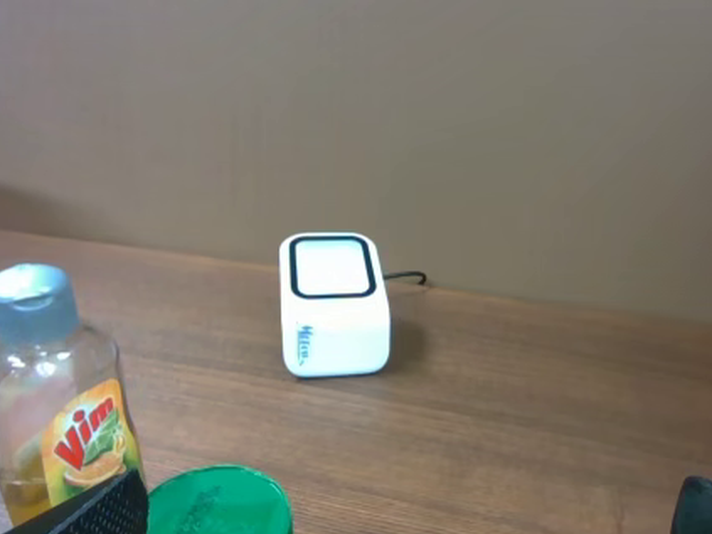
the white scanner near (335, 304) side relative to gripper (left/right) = left
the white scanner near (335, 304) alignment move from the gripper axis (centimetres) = left by 6.4, down by 11.7
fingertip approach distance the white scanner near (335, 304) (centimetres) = 33.5
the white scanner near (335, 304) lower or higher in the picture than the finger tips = higher
